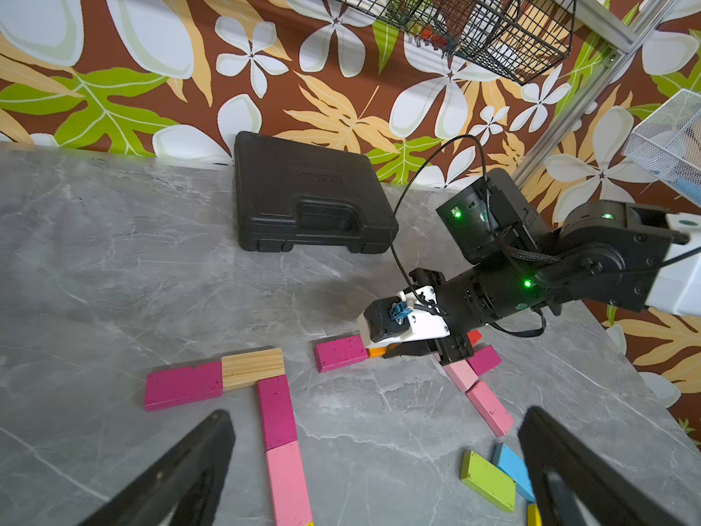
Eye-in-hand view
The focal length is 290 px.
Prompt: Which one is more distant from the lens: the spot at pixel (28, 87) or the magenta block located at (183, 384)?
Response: Looks like the spot at pixel (28, 87).

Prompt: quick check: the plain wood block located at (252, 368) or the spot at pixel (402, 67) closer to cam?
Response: The plain wood block located at (252, 368) is closer to the camera.

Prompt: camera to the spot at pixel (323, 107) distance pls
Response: 51.0 cm.

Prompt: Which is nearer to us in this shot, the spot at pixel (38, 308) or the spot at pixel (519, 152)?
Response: It looks like the spot at pixel (38, 308) is nearer.

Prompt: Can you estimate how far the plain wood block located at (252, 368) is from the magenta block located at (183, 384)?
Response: About 6.0 cm.

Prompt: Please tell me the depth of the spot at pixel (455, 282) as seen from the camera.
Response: Somewhere near 30.3 cm.

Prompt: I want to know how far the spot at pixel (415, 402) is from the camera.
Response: Around 36.0 cm.

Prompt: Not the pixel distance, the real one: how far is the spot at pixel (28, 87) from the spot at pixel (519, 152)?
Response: Roughly 92.4 cm in a straight line.

